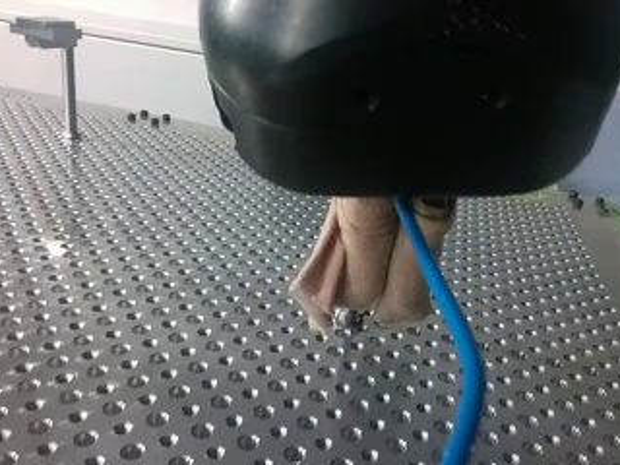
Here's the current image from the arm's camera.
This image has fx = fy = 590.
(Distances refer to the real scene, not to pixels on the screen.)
Point x=272, y=436 lies at a distance from point x=26, y=272 of about 0.200m.
The front-to-back separation from point x=26, y=272 back to point x=103, y=115 is 0.367m.
Between point x=157, y=239 and point x=107, y=341, the nearer to the camera turns out to be point x=107, y=341.
From the viewpoint of this photo, point x=272, y=436 is 0.250m away.
In this photo, of point x=41, y=115 and point x=217, y=409, the one closer to the camera is point x=217, y=409.
